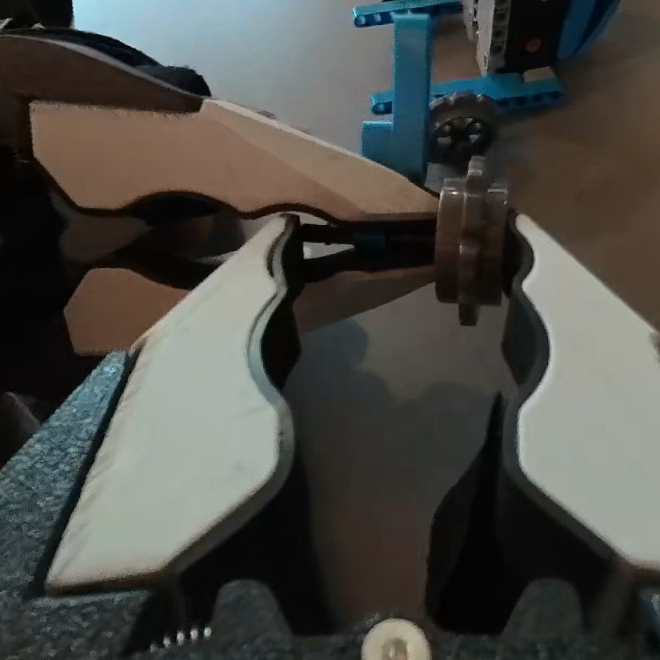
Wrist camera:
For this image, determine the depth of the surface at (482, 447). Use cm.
21.5 cm
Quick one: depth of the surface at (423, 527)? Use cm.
21.2 cm
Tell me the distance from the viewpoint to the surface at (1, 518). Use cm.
7.5 cm
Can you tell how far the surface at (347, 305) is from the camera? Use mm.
147 mm
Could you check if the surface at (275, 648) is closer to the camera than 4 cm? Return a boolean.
False
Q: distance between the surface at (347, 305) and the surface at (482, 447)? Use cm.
9.9 cm
